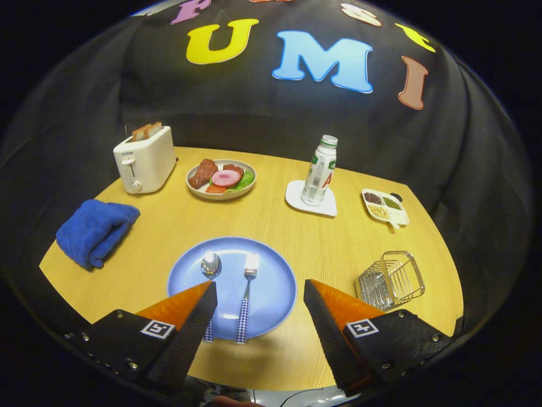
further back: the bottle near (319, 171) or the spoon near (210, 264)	The bottle
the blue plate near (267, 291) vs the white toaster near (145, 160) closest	The blue plate
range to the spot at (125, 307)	18.9 cm
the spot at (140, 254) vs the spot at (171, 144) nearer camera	The spot at (140, 254)
